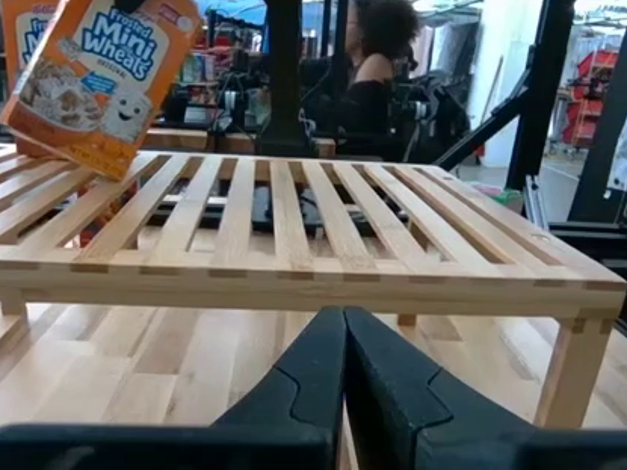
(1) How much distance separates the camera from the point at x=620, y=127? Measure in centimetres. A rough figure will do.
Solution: Around 325 centimetres.
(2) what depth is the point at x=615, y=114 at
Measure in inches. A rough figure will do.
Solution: 129 inches or so.
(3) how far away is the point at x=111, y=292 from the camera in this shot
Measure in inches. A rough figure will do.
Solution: Roughly 8 inches.
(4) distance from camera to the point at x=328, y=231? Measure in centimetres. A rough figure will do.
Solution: It's about 24 centimetres away.
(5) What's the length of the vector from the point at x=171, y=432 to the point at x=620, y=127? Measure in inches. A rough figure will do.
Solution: Best guess: 152 inches.
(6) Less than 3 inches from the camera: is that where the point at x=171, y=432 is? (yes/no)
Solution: Yes
